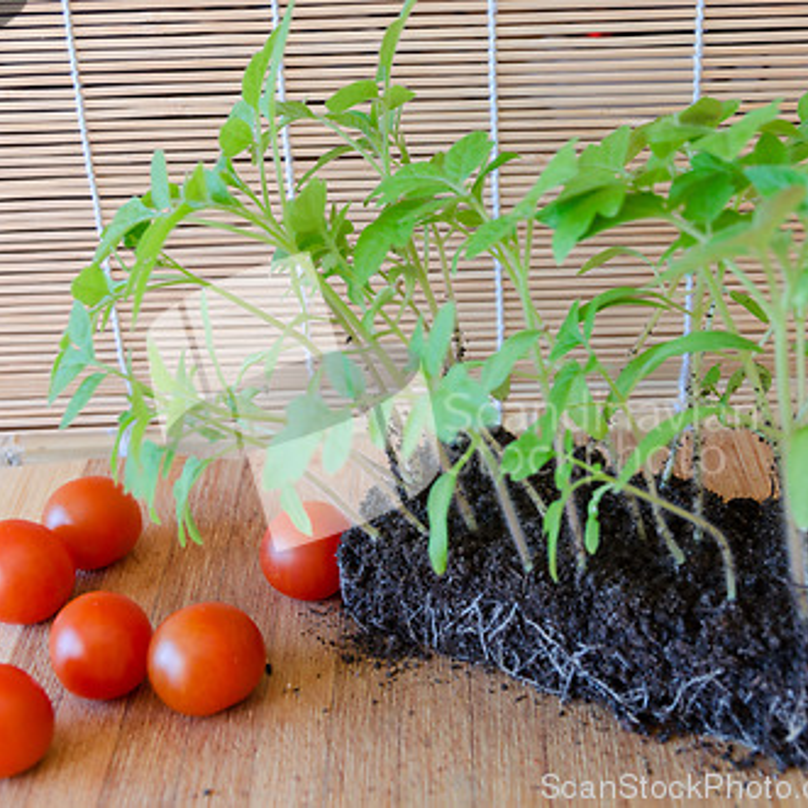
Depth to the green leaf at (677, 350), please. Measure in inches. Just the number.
16

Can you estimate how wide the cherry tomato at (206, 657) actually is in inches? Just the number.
1

